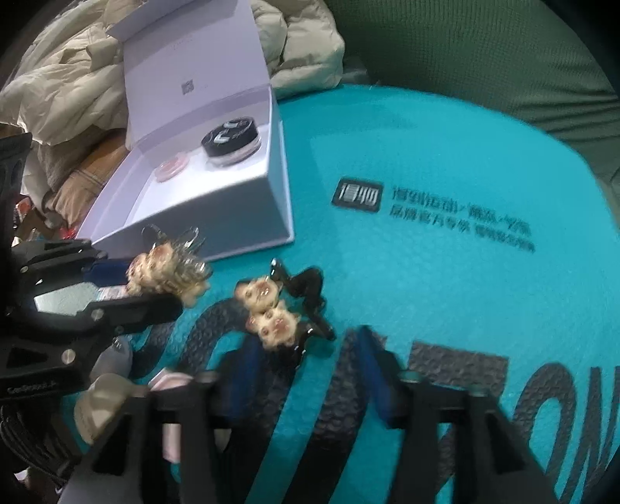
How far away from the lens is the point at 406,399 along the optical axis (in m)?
0.066

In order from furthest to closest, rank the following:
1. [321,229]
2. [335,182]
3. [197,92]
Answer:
1. [197,92]
2. [335,182]
3. [321,229]

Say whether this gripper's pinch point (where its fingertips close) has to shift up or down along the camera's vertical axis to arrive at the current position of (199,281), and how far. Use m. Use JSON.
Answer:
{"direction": "up", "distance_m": 0.030}

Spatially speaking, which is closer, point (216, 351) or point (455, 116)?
point (216, 351)

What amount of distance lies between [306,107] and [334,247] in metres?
0.261

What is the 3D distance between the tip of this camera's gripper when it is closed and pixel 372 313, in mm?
40

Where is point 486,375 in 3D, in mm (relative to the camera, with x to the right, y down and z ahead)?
(108, 64, 102)

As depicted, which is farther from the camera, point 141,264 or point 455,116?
point 455,116

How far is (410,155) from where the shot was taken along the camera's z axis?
0.672 ft

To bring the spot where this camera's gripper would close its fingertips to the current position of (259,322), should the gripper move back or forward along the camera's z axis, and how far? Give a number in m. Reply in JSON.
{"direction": "back", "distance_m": 0.026}

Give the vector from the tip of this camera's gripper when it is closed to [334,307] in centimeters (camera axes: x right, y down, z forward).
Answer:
(1.5, -1.3, 1.4)

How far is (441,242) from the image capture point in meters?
0.152

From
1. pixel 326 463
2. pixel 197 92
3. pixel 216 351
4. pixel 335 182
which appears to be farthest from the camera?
pixel 197 92

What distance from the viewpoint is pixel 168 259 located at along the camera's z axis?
0.315 ft

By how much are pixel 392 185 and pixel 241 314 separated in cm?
15.8

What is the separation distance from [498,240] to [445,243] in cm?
5.2

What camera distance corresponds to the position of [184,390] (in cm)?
7.0

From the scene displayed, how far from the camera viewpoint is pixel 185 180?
0.248 m

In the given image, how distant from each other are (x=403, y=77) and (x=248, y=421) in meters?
0.528

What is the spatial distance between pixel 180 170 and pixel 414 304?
1.006 feet

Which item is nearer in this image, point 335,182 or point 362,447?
point 362,447

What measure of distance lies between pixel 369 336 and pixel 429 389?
0.135 feet

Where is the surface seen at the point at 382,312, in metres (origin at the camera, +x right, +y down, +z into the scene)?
(0.045, 0.027, 0.137)

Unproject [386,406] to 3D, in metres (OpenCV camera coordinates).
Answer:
(0.026, 0.045, 0.065)

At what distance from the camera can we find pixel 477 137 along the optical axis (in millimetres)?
210

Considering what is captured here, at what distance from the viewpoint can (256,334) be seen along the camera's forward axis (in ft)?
0.340

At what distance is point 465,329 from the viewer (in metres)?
0.120
